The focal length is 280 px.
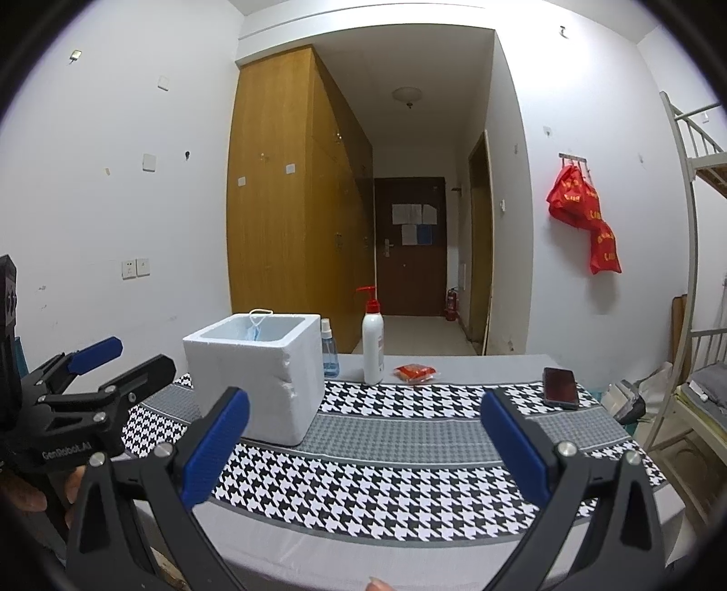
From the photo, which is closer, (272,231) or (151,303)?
(151,303)

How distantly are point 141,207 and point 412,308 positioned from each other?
369.1 cm

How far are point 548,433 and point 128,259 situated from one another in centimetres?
155.6

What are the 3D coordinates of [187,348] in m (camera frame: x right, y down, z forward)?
(-0.263, 0.058, 0.352)

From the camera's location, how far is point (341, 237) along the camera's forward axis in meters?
2.305

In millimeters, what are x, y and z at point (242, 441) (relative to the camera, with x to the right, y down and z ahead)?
(-190, 206, 370)

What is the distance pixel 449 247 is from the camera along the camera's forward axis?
3848 millimetres

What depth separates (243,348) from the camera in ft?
1.111

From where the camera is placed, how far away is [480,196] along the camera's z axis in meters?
2.580

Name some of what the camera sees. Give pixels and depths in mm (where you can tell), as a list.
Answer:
- flat dark phone (561, 388): 445 mm
- small clear spray bottle (330, 350)
- glossy red packet (416, 372): 564 mm
- cloth (400, 482): 298 mm
- pump bottle (373, 346): 547 mm

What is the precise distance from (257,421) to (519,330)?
1553 millimetres

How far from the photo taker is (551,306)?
1280mm

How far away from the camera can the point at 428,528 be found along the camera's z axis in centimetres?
22.2

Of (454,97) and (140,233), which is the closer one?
(140,233)

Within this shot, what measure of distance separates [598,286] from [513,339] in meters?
0.655

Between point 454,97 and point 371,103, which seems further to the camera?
point 371,103

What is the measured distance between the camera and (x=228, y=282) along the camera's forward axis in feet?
5.708

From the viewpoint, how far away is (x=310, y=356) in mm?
435
